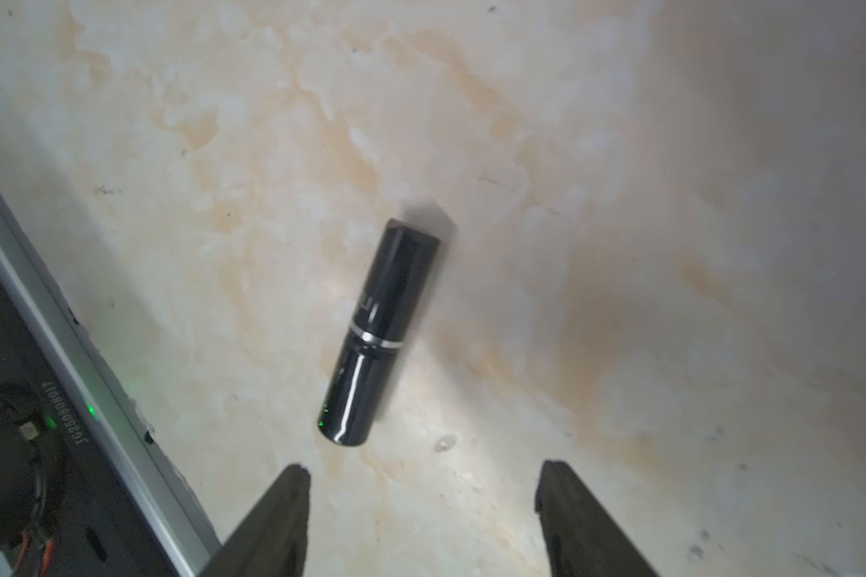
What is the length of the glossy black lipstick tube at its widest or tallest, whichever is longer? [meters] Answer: 0.076 m
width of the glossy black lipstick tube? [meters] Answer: 0.019 m
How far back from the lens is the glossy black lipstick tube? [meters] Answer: 0.135 m
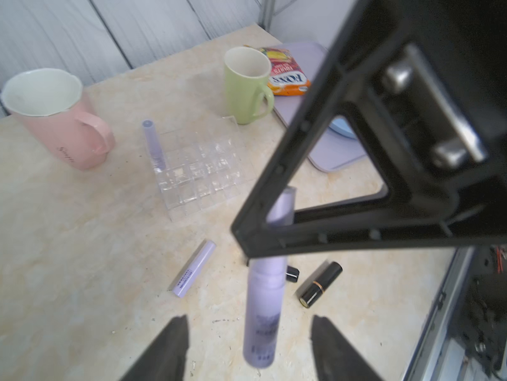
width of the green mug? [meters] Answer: 0.071 m
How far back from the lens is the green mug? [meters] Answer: 0.389 m
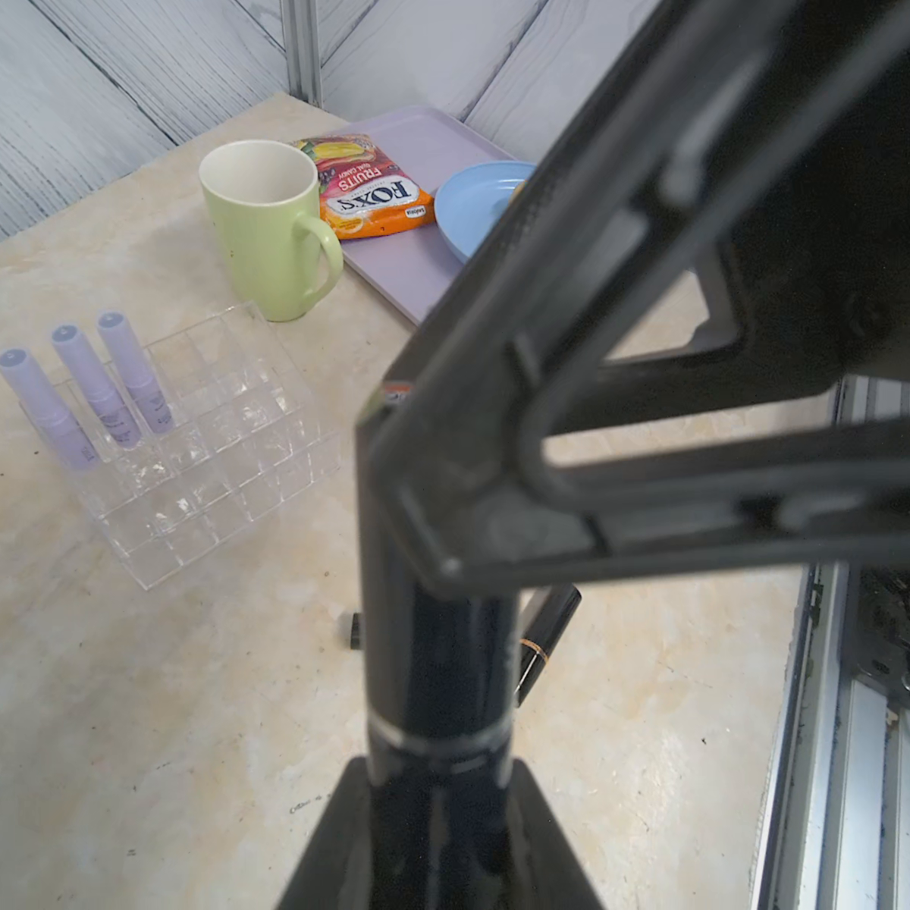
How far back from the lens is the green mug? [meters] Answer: 0.396 m
